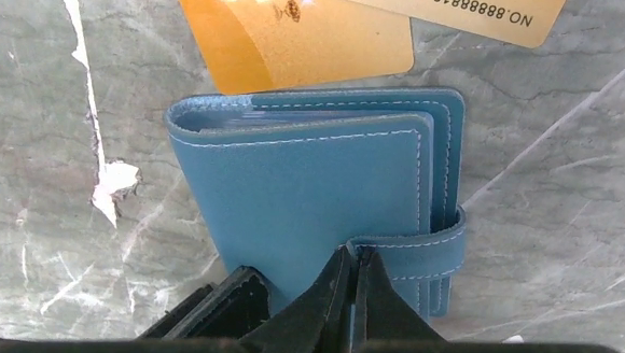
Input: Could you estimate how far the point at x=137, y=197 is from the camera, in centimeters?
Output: 16.7 cm.
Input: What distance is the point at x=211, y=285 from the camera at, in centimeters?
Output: 19.5 cm.
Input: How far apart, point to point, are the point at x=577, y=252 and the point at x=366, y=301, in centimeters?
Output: 10.7 cm.
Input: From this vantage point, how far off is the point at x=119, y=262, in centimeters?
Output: 19.3 cm.
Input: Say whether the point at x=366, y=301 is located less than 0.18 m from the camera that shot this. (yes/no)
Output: Yes.
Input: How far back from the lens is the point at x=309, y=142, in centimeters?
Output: 12.6 cm.
